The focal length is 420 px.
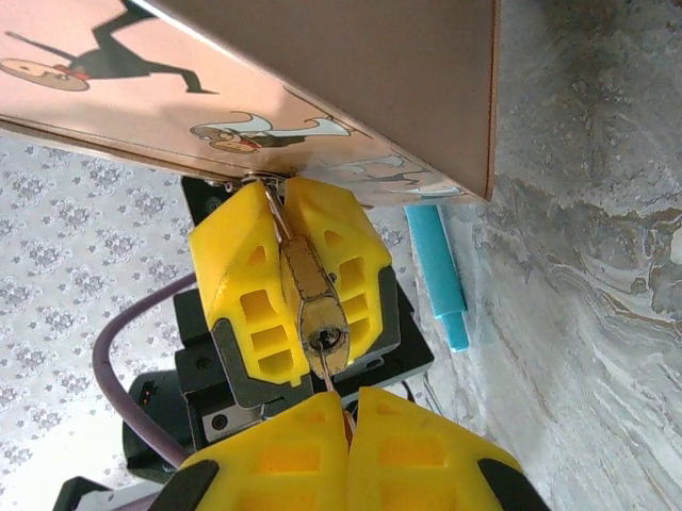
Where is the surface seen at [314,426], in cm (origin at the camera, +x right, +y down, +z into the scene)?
(-0.5, 3.1, 7.5)

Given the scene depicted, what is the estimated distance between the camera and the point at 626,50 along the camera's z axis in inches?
6.15

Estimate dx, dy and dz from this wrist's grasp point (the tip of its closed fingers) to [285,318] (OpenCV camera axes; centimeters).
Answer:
(-1.8, -1.7, 3.0)

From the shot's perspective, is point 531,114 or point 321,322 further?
point 531,114

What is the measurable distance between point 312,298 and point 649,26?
0.503ft

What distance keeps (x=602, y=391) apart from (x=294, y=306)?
183mm

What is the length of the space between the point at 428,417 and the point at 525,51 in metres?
0.225

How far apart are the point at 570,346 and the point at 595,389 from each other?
2.5cm

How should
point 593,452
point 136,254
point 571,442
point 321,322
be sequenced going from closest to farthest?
point 321,322 < point 593,452 < point 571,442 < point 136,254

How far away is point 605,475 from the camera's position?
0.214 m

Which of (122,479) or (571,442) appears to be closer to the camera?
(571,442)

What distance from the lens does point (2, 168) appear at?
0.679 metres

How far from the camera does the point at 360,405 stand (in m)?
0.083

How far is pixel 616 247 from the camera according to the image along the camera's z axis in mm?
179

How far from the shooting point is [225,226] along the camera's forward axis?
0.118 metres

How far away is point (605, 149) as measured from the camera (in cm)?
17.6

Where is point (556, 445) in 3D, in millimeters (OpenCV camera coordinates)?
(137, 122, 264)

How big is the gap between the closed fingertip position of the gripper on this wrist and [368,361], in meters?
0.058

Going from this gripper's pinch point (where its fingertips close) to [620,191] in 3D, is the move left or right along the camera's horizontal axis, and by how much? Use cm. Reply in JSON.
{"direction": "right", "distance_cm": 11.4}

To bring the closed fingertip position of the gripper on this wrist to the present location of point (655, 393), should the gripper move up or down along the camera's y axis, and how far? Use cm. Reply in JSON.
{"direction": "down", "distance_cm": 2.1}

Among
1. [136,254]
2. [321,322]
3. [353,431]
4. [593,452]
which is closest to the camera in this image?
[353,431]

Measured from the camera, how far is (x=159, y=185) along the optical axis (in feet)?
2.277

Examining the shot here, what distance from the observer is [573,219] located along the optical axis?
20.8 cm

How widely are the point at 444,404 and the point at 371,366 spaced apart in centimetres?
49.0

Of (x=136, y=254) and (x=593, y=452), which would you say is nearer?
(x=593, y=452)

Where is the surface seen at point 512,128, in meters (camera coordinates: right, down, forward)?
(0.106, -0.080, 0.258)

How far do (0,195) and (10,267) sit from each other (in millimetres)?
122
